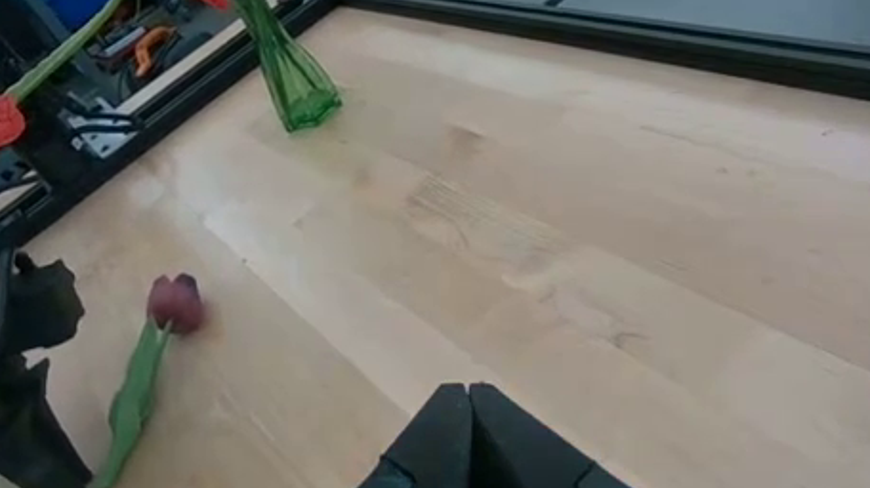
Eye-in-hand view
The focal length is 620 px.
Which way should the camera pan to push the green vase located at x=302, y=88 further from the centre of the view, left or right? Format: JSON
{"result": "right"}
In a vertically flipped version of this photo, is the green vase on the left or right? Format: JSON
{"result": "left"}
